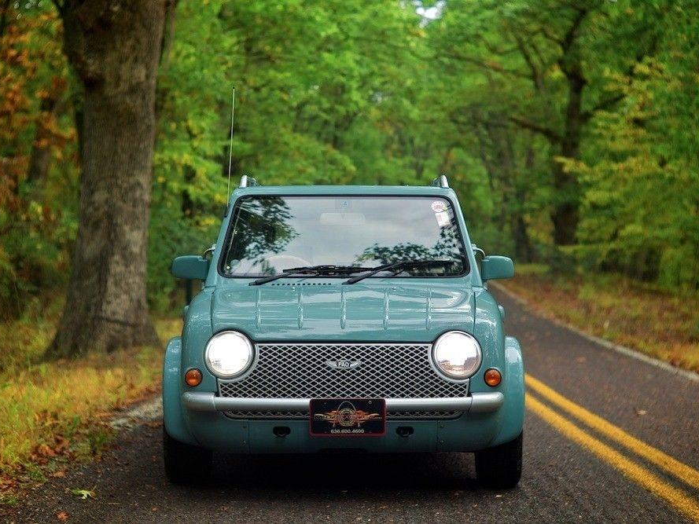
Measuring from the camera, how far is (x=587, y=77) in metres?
30.7

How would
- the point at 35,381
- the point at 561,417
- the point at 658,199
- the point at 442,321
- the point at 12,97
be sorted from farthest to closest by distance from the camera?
the point at 658,199
the point at 12,97
the point at 35,381
the point at 561,417
the point at 442,321

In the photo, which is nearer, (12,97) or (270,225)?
(270,225)

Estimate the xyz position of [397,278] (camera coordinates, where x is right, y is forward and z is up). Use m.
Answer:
(0.29, 6.22, -0.10)

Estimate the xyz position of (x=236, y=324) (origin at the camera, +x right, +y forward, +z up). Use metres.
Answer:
(-0.60, 5.44, -0.33)

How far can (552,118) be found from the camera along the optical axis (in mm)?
32147

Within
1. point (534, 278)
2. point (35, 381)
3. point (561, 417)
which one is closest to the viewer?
point (561, 417)

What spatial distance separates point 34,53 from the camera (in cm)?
1661

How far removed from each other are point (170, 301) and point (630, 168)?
33.6ft

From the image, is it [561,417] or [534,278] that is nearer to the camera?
[561,417]

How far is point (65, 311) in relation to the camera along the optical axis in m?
12.5

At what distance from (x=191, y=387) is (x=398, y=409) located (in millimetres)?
1104

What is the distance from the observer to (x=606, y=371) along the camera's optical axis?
12028 millimetres

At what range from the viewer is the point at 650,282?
103 feet

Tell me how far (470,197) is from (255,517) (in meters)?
51.6

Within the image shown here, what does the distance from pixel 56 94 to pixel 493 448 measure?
13856 mm

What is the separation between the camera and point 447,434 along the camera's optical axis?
5446 millimetres

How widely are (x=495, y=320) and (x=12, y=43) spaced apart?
462 inches

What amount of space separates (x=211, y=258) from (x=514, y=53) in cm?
2862

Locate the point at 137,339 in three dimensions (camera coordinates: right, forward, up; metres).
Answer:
(-2.62, 12.71, -0.96)

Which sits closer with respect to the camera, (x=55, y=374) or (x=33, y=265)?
(x=55, y=374)

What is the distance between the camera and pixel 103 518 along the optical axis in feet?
17.0

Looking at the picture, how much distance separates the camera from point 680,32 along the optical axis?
14.0m
